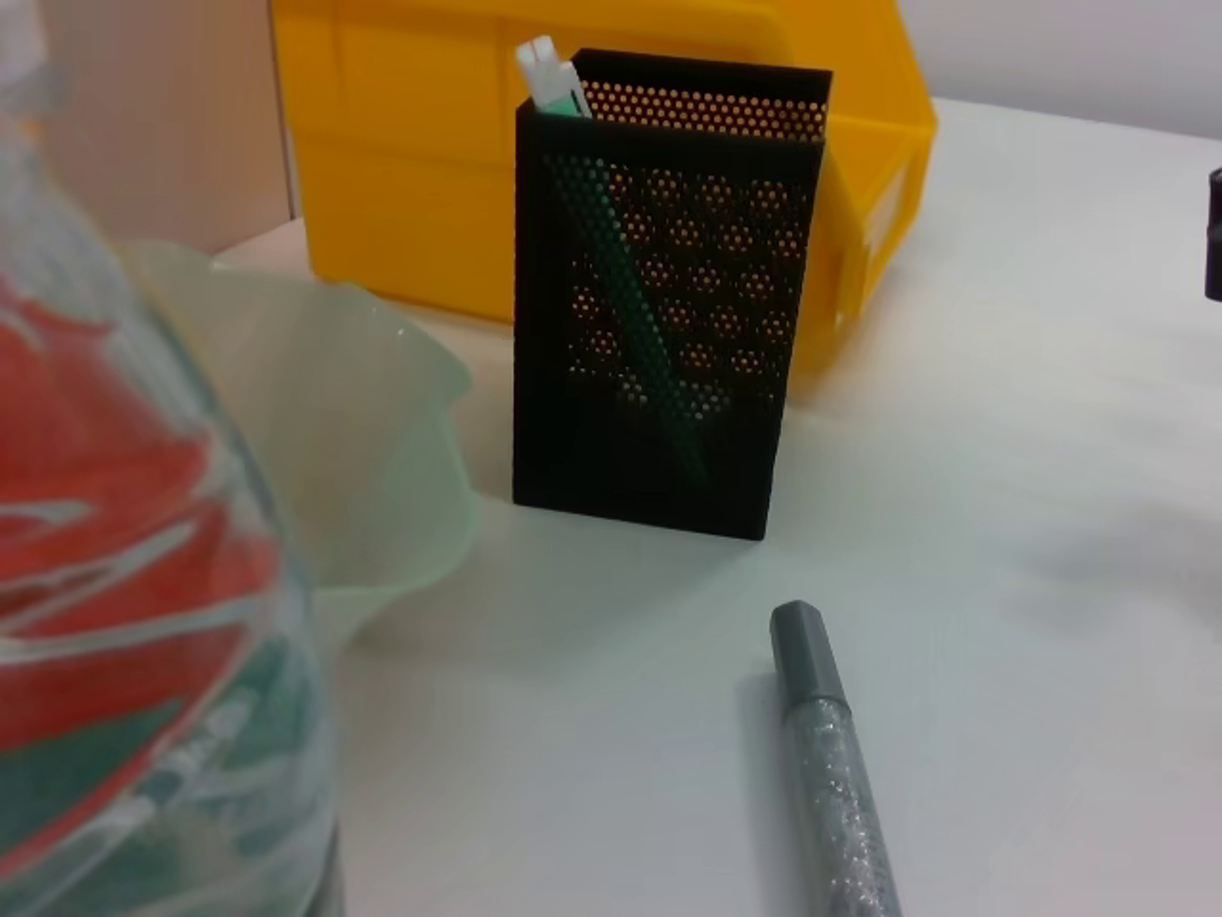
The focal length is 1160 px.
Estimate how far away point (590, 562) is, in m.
0.31
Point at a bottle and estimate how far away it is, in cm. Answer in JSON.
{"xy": [167, 726], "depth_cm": 9.4}
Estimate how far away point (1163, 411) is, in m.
0.39
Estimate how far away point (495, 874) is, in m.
0.22
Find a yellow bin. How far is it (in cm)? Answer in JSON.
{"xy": [405, 90], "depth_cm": 38.9}
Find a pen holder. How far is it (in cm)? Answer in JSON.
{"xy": [663, 209], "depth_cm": 27.6}
